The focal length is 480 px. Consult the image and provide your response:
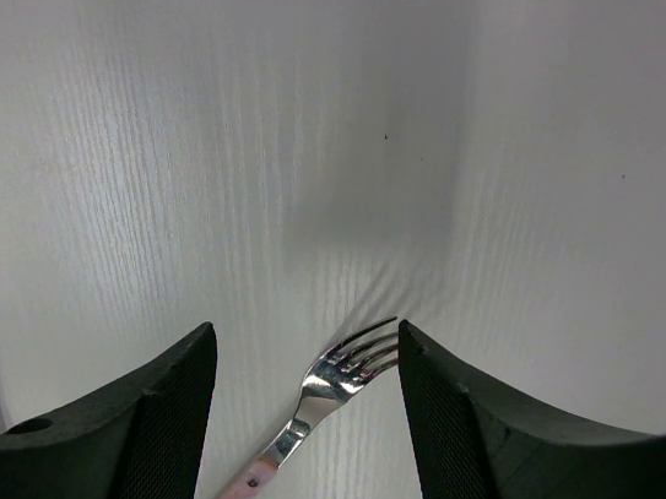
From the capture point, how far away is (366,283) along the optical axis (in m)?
0.19

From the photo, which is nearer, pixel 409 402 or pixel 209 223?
pixel 409 402

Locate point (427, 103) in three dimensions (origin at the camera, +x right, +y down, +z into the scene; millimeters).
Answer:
(32, -49, 164)

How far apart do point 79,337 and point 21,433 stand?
0.474 feet

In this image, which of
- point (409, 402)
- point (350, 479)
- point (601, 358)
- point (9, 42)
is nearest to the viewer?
point (409, 402)

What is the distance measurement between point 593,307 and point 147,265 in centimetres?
17.7

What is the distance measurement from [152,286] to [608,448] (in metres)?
0.17

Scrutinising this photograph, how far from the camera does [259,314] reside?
0.19 meters

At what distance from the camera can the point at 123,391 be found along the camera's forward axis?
0.289ft

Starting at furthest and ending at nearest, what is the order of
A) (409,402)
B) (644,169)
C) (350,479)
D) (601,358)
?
(350,479), (601,358), (644,169), (409,402)

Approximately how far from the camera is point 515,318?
196mm

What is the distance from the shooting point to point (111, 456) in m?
0.07

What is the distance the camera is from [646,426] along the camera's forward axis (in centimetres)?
21.8

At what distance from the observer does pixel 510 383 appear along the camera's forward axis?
0.21 metres

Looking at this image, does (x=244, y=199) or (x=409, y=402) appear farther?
(x=244, y=199)

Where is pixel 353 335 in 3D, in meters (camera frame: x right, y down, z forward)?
(0.008, 0.035, 0.193)

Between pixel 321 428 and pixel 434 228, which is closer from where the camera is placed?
pixel 434 228

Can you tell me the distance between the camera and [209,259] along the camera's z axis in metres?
0.18

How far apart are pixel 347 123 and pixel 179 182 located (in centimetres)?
6.4

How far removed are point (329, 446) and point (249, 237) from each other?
10.8 centimetres

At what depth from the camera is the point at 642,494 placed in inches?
1.74

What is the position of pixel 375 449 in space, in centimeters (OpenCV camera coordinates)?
(2.0, 9.3, 22.0)

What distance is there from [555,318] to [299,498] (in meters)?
0.15
